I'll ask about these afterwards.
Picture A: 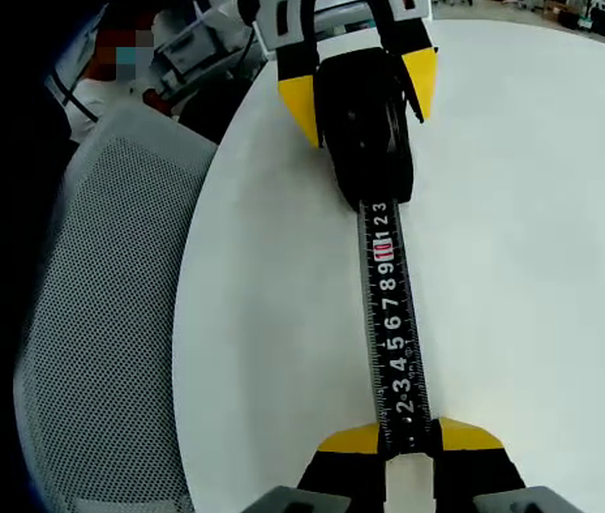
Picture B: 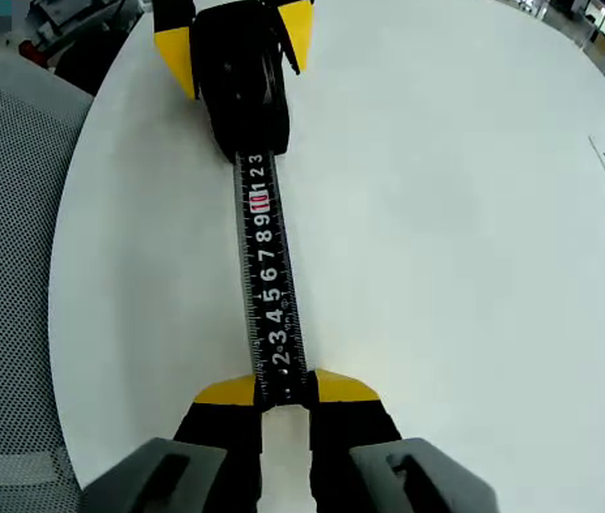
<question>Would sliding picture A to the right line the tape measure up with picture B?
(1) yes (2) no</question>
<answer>2</answer>
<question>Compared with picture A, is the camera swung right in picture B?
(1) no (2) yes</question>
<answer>2</answer>
